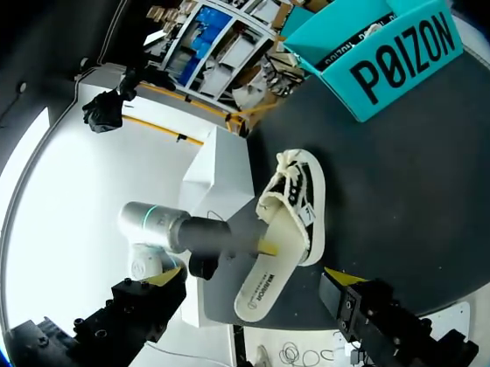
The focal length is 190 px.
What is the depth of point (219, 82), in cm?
190.0
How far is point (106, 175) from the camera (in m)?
1.356
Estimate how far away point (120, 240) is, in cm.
126.1
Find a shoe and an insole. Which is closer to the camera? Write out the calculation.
Shoe: at (297, 187), depth ≈ 34.2 cm
Insole: at (269, 275), depth ≈ 30.8 cm
Depths: 30.8 < 34.2
Closer to the camera: insole
